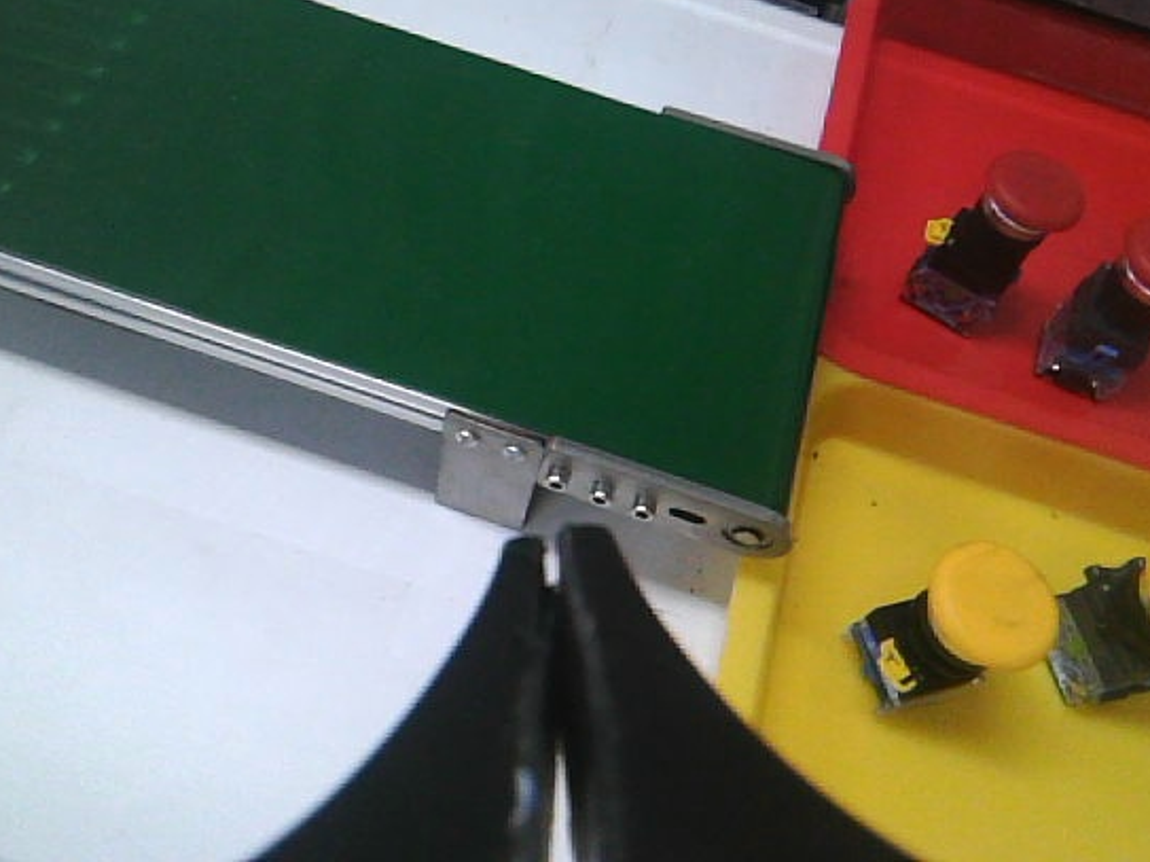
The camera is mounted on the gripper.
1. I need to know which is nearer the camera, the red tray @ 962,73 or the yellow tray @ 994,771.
That would be the yellow tray.
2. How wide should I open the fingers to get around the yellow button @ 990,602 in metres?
Looks like 0.038 m.
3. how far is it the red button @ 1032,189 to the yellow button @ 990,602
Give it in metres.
I'd say 0.168 m.
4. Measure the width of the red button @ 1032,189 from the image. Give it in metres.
About 0.037 m, judging by the image.
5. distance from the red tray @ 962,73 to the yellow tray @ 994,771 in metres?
Looks like 0.341 m.
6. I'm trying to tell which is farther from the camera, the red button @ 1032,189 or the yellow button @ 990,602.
The red button, I'd say.
